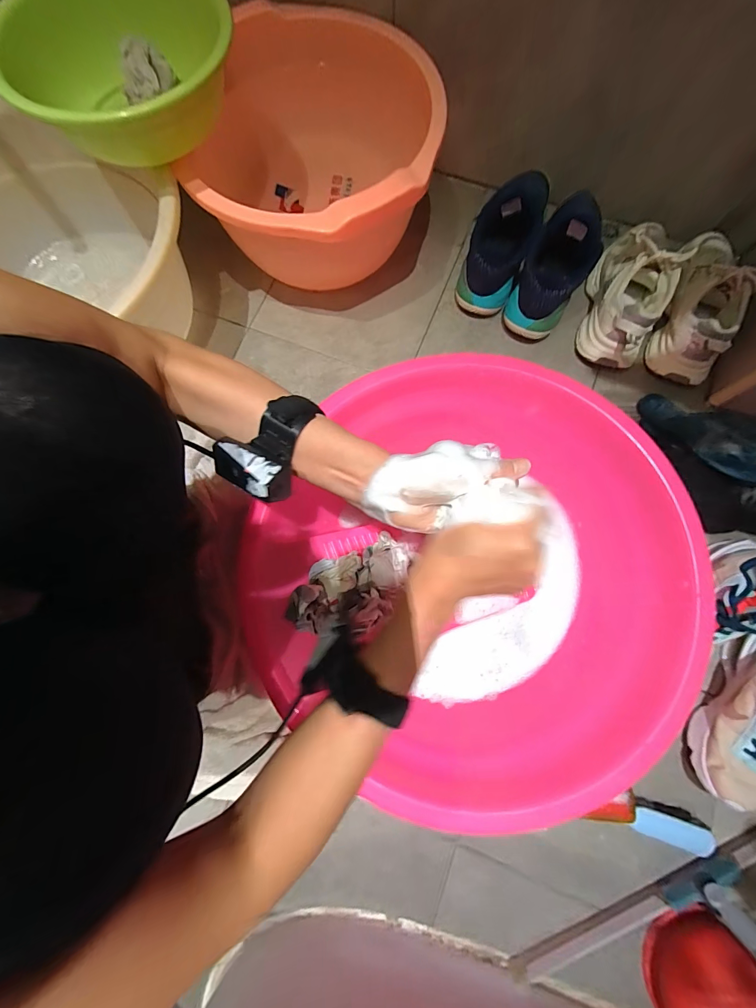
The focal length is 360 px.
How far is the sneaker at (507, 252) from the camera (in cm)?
60.5
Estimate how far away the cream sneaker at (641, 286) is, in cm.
57.9
